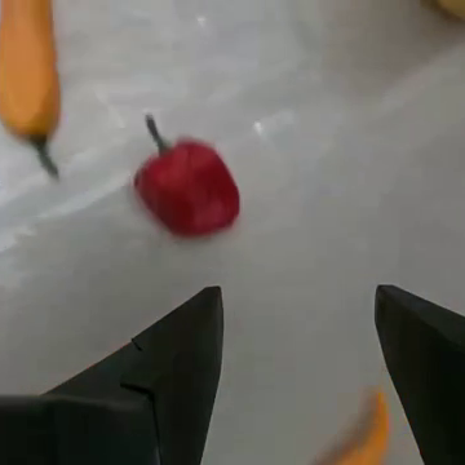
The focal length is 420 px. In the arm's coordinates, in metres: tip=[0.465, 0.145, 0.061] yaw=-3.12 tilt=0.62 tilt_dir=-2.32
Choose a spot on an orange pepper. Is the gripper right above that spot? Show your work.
Orange pepper: at (26, 65)
Going straight down, the gripper lands at: (224, 298)
Gap right in the image ~ -0.066 m
Gap up in the image ~ 0.070 m
Image right, in the arm's axes = (cos(yaw), sin(yaw)) = (cos(-3.12), sin(-3.12)) = (-1.000, -0.022)
Image up, in the arm's axes = (-sin(yaw), cos(yaw)) = (0.022, -1.000)
Move = gap right * image right + gap up * image up = -0.066 * (-1.000, -0.022) + 0.070 * (0.022, -1.000) = (0.068, -0.069) m
Target = tip + move = (0.465, 0.145) + (0.068, -0.069) = (0.533, 0.076) m
Distance to move = sqrt(0.068**2 + (-0.069)**2) = 0.097 m
Lined up (within 0.02 m)? 0.097 >= 0.02, so no
